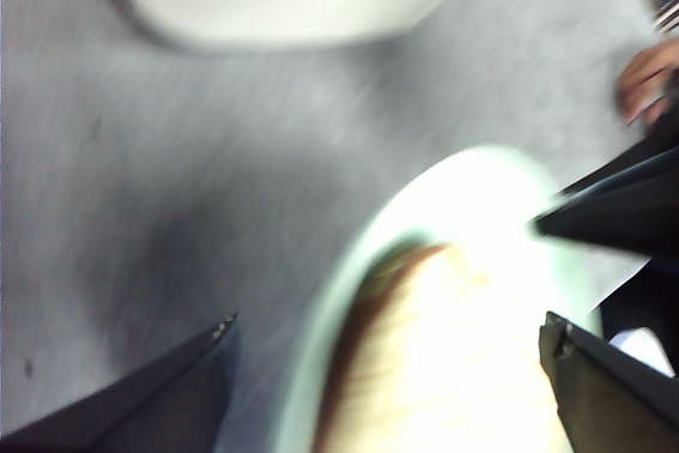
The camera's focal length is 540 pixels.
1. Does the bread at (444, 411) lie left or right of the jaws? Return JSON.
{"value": "right"}
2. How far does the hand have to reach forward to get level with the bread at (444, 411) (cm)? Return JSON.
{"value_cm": 1.4}
